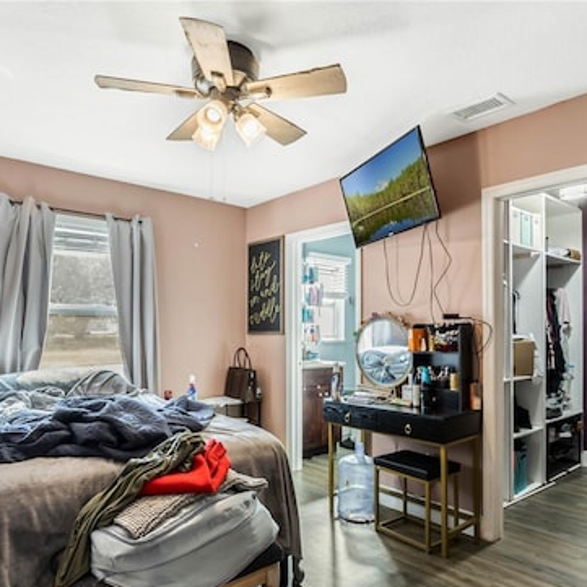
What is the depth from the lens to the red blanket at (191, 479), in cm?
164.5
